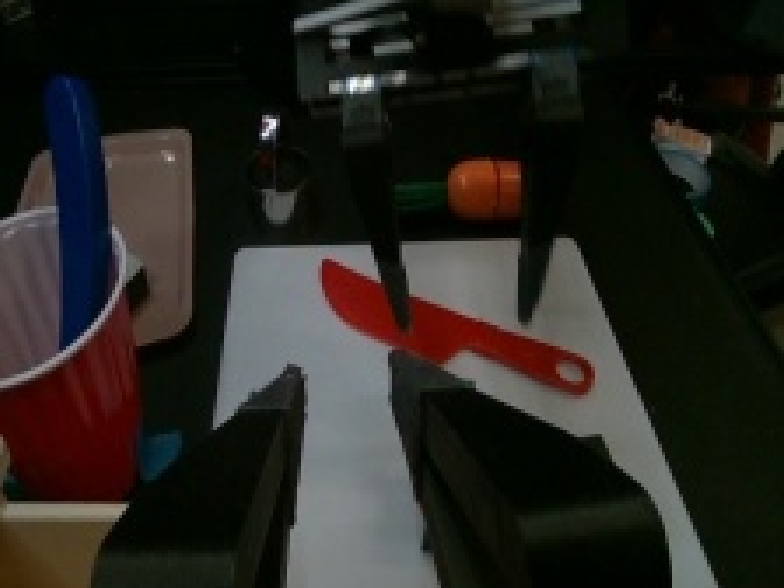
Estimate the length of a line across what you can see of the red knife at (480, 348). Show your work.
Real size ≈ 17.3 cm
Edge pixels: (324, 289), (589, 389)
Apparent size = √((589 - 324)² + (389 - 289)²) = 283 px
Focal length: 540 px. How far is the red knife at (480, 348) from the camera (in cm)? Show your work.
Depth = focal length × real size / apparent size = 540 × 17.3 / 283 = 33.0 cm
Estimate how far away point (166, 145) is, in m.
0.476
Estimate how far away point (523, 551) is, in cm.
7.1
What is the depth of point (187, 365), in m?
0.343
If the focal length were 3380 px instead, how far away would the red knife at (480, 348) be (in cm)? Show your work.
Depth = focal length × real size / apparent size = 3380 × 17.3 / 283 = 206.6 cm
